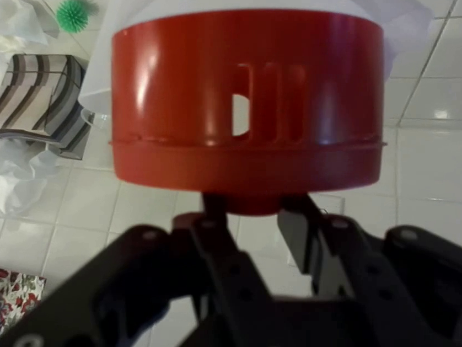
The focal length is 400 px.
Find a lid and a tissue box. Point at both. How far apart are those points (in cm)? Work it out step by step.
Lid: at (178, 86), depth ~ 13.4 cm
Tissue box: at (29, 97), depth ~ 60.2 cm
Difference across the image ~ 23.3 cm
Depth difference = 60.2 - 13.4 = 46.8 cm
Straight-line distance = sqrt(difference across the image**2 + depth difference**2) = sqrt(23.3**2 + 46.8**2) = 52.3 cm
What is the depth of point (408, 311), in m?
0.082
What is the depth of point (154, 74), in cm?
13.9
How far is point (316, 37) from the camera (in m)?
0.129
